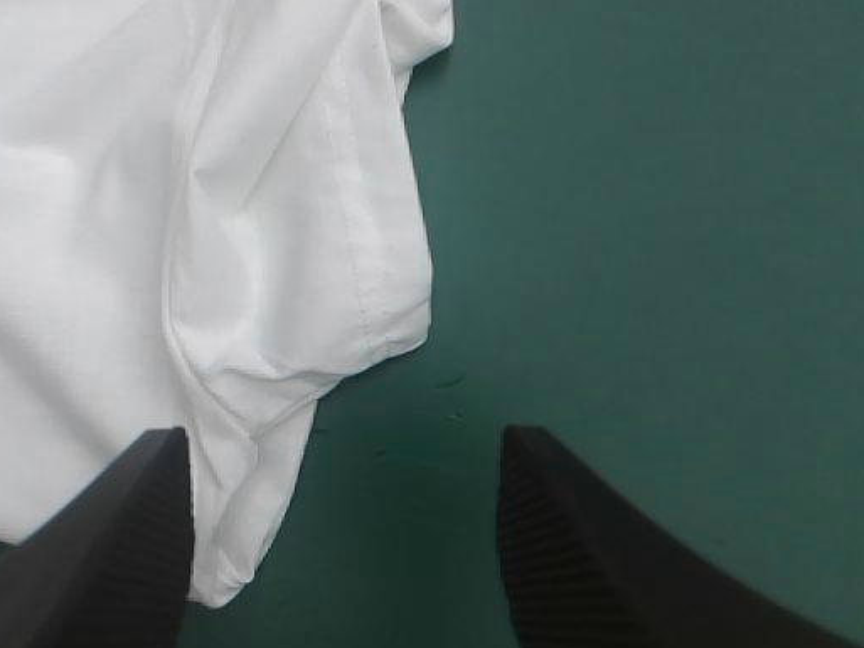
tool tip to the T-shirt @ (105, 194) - 7 inches
